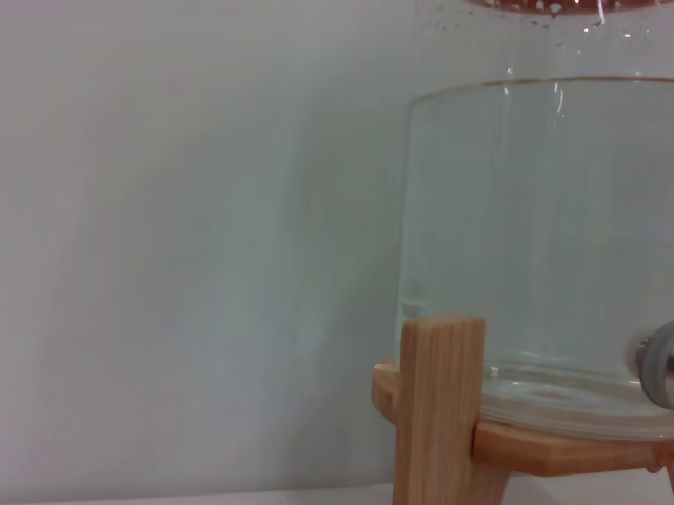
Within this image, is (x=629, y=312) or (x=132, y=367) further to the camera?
(x=132, y=367)

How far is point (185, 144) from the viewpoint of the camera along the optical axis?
38.0 centimetres

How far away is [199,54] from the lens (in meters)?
0.379

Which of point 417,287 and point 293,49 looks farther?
point 293,49

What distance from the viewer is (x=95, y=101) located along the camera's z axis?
0.367m

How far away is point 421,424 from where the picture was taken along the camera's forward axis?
229mm

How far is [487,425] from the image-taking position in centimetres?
24.1

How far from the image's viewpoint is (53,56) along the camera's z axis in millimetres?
361

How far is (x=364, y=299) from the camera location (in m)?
0.413

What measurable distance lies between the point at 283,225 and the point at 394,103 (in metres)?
0.105

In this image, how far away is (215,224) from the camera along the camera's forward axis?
38.7 centimetres

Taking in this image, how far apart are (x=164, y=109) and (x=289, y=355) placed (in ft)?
0.546

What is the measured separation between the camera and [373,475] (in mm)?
424

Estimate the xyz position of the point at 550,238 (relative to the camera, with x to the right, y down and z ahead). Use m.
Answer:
(0.085, -0.007, 0.248)

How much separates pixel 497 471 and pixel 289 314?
18.4cm

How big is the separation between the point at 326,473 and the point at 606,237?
0.251m

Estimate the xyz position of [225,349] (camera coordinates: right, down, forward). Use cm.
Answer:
(-6.4, 5.8, 39.5)

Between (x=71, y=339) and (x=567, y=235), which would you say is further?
(x=71, y=339)

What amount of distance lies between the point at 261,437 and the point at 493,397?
194 millimetres

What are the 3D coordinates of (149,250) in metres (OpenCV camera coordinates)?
(-0.107, -0.003, 0.380)

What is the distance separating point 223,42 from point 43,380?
0.223m
